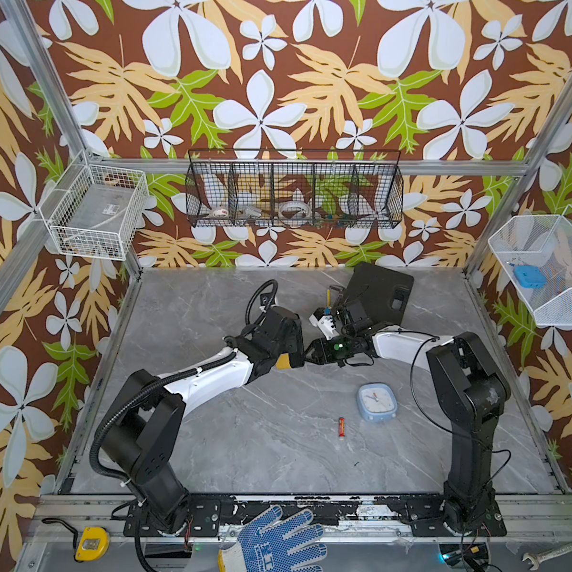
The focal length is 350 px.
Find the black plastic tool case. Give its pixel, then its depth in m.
(375, 294), 1.085 m
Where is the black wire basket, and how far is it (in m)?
(232, 188), 0.984 m
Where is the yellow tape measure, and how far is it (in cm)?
(94, 543), 70.9 cm
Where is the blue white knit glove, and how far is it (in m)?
(275, 541), 0.726 m
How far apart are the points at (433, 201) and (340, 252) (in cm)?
32.8
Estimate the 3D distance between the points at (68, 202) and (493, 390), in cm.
96.4
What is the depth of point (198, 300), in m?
1.15
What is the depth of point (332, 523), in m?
0.75
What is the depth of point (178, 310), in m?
1.11
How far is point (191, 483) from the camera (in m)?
0.81
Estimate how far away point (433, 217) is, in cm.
110.4
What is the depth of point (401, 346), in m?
0.66
